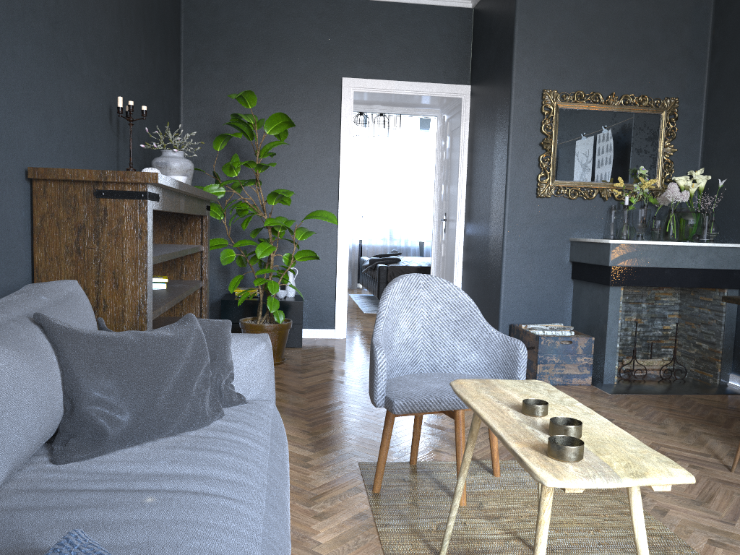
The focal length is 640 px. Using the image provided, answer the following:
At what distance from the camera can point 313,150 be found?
5.58 metres

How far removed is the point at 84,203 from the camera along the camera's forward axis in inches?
92.8

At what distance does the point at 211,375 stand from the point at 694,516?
178 cm

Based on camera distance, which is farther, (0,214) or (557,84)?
(557,84)

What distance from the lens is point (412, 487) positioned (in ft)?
8.11

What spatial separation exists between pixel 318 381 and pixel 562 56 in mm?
2890

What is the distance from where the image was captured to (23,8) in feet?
7.43

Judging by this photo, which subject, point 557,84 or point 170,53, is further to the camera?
point 170,53

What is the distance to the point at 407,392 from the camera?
231 centimetres

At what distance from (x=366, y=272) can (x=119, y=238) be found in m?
5.95

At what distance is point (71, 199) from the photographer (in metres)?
2.35

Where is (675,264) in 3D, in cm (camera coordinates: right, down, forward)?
(202, -16, 423)

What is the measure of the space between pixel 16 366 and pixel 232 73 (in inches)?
179

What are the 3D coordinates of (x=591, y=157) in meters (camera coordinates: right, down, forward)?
(1.62, -0.96, 4.69)

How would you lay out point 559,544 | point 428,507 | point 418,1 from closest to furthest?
point 559,544 < point 428,507 < point 418,1

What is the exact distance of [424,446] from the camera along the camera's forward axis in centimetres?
295

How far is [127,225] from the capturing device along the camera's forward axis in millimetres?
2383

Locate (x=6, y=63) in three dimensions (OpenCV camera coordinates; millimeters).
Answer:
(-1214, -747, 2138)

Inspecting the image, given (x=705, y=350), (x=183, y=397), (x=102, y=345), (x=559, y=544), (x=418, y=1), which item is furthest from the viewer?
(x=418, y=1)

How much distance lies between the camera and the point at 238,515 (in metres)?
1.33

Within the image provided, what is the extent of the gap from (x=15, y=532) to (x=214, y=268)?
4507 millimetres

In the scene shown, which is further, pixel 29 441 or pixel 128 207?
pixel 128 207

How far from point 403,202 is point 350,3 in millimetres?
4946
